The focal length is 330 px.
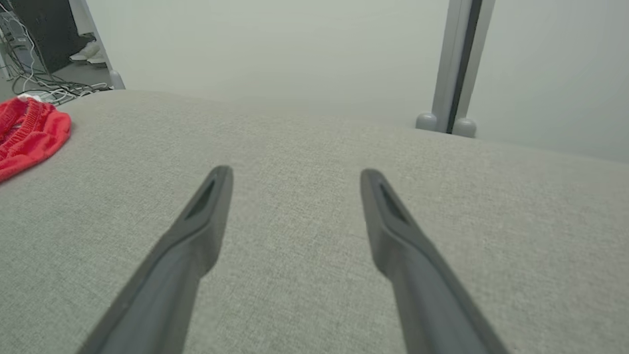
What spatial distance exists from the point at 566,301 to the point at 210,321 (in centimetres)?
21.8

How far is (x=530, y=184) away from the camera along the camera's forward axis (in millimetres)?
296

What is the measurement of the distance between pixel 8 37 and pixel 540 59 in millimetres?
2539

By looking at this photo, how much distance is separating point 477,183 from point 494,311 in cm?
12.9

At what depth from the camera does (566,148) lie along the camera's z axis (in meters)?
0.581

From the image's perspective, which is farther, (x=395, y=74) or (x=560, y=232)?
(x=395, y=74)

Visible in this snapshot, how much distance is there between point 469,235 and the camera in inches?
9.70

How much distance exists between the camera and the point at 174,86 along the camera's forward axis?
36.63 inches

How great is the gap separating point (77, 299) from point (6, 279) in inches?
2.96

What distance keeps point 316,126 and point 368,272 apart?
223 millimetres

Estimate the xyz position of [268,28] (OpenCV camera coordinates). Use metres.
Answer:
(-0.102, -0.327, 0.692)

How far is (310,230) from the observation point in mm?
255

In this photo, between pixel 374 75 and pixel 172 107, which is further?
pixel 374 75

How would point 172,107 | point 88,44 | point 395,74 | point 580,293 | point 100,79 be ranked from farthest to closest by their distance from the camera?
point 88,44
point 100,79
point 395,74
point 172,107
point 580,293

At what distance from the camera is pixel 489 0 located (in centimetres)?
50.3

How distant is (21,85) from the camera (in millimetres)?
1760

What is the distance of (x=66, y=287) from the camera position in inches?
9.01

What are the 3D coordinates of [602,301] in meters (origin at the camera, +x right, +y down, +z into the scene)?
(0.176, 0.076, 0.202)

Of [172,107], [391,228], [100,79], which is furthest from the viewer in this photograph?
[100,79]

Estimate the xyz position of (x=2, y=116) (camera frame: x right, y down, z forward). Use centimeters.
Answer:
(-41.8, -8.0, 39.9)

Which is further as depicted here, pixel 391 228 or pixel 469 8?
pixel 469 8

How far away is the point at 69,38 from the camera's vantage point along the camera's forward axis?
189.2 centimetres

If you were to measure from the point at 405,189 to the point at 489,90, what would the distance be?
41.0 cm
